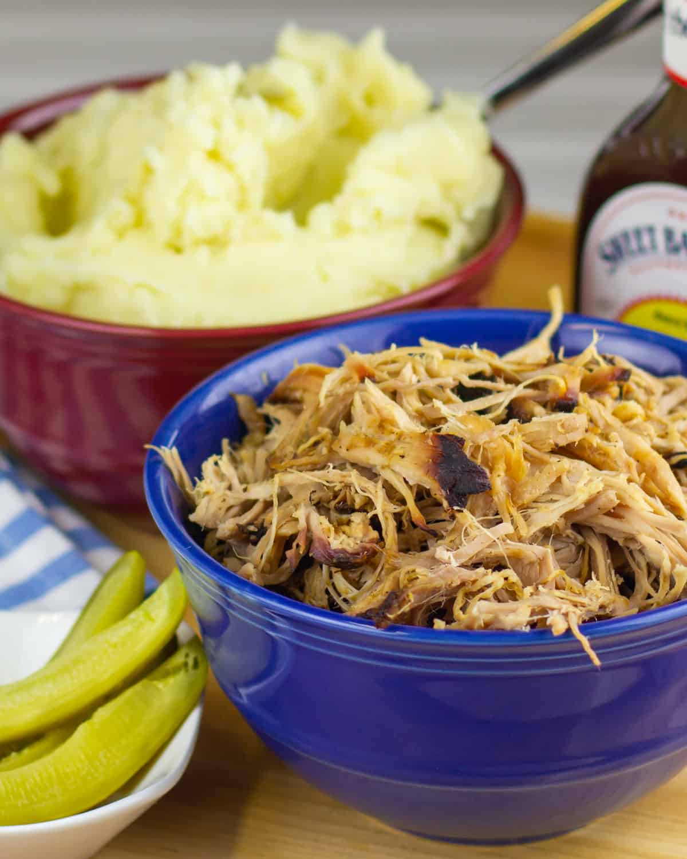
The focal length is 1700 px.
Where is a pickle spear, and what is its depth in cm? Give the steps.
Location: (108, 601)
Endpoints: (55, 658), (143, 560)
Size in pixels = √((143 − 55)² + (658 − 560)²) = 132 px
Actual size ≈ 3.8 cm
Depth = focal length × actual size / size in pixels = 1700 × 3.8 / 132 = 48.9 cm
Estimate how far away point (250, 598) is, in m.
0.404
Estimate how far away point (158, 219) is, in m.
0.576
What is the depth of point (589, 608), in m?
0.400
